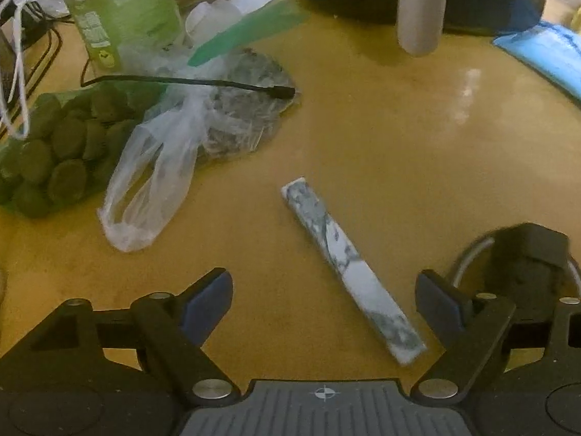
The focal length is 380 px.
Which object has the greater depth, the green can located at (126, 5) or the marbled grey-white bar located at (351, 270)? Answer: It's the green can.
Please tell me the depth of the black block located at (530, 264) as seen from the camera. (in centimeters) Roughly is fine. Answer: Maybe 15 centimeters.
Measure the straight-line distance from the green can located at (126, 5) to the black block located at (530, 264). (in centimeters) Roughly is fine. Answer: ~33 centimeters
